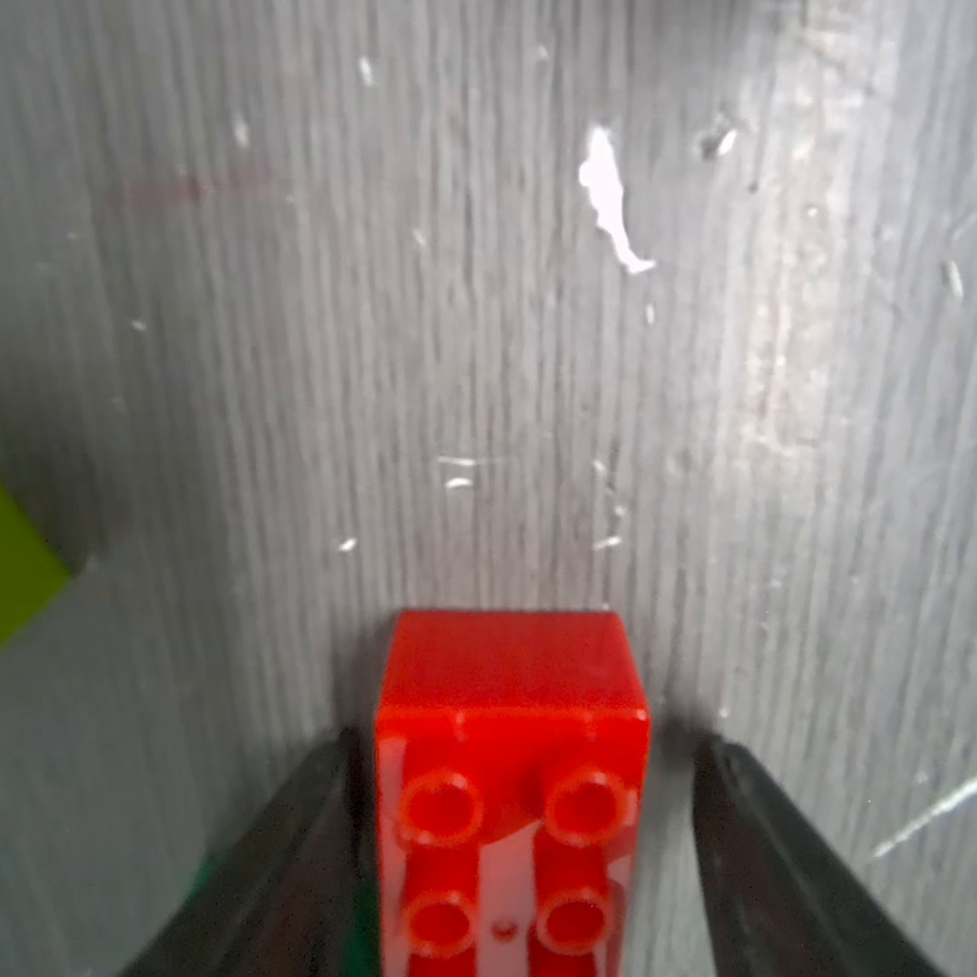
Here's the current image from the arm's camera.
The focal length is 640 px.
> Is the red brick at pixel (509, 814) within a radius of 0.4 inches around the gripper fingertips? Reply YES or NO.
NO
